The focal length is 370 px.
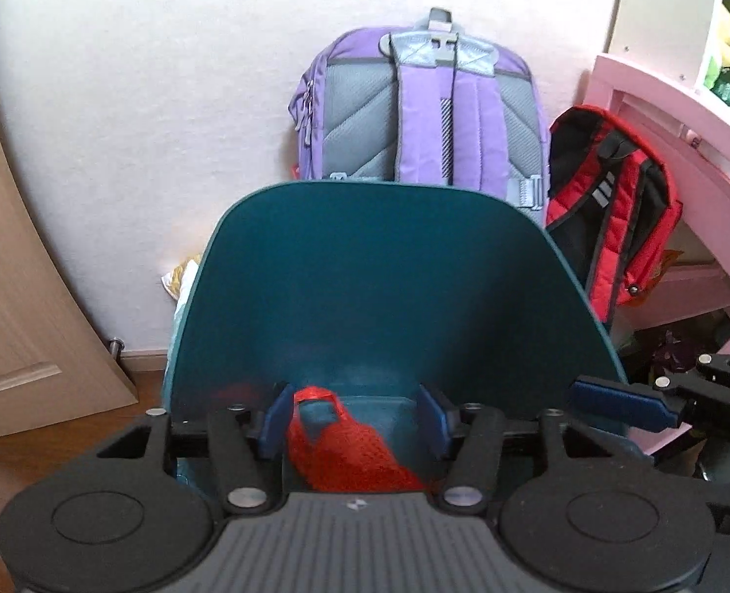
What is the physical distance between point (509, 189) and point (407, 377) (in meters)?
0.268

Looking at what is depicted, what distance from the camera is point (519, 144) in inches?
16.29

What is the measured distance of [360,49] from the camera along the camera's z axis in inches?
13.98

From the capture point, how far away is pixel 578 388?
0.158 meters

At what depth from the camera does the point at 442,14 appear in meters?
0.345

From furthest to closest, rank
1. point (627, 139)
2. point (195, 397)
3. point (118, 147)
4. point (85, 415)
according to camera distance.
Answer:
point (85, 415) → point (118, 147) → point (627, 139) → point (195, 397)

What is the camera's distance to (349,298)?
330mm

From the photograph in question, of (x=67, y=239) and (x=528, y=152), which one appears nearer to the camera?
(x=528, y=152)

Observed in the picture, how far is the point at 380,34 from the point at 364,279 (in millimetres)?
293

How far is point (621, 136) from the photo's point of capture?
39.2cm

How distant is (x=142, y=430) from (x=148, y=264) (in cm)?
64.4

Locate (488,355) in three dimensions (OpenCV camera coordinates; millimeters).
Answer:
(109, 51, 311)

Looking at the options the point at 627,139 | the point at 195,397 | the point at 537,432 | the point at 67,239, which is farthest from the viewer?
the point at 67,239

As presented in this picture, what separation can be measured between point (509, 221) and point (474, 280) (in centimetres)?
6.6

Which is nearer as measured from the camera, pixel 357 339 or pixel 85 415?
pixel 357 339

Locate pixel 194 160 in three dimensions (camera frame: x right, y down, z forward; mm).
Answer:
(-259, -209, 493)

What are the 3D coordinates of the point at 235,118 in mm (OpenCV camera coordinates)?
(-184, -257, 463)

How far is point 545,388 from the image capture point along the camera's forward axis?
22.3cm

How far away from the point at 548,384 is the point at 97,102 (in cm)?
63.1

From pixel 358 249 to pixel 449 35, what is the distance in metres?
0.305

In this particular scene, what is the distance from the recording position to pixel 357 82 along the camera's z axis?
0.368 metres

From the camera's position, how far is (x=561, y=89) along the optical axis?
0.494m

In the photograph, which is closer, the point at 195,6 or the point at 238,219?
the point at 238,219
